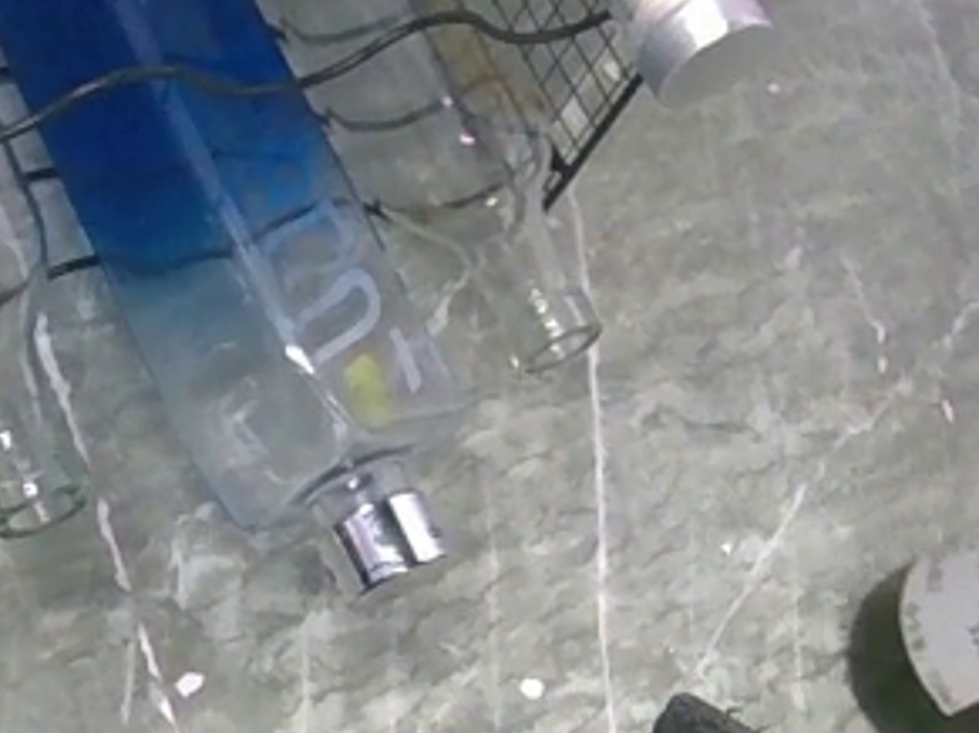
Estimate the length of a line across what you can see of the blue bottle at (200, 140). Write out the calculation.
True size ≈ 7.4 cm
Endpoints: (76, 207), (293, 91)
Apparent size = √((293 - 76)² + (207 - 91)²) = 246 px
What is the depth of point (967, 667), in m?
0.448
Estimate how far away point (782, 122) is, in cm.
60.0
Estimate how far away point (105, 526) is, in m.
0.447
